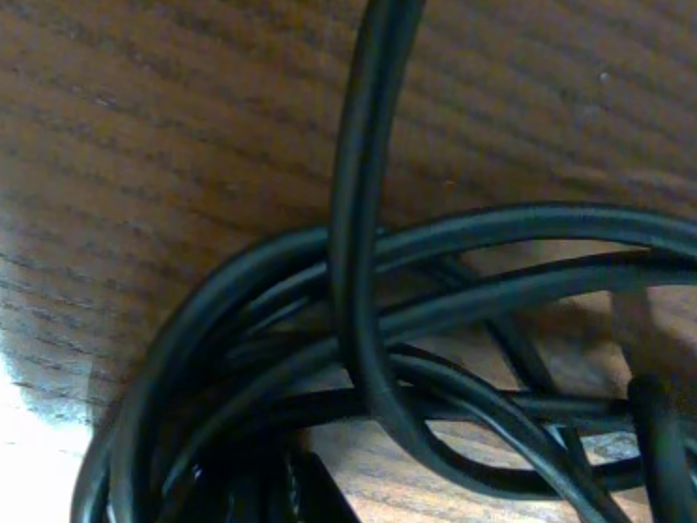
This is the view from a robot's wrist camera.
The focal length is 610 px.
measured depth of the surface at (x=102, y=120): 7 centimeters
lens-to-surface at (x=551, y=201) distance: 8 centimeters
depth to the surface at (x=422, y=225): 8 centimeters
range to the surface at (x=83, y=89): 6 centimeters
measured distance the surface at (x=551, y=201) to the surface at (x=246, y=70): 4 centimeters
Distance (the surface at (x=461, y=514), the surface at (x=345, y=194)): 7 centimeters
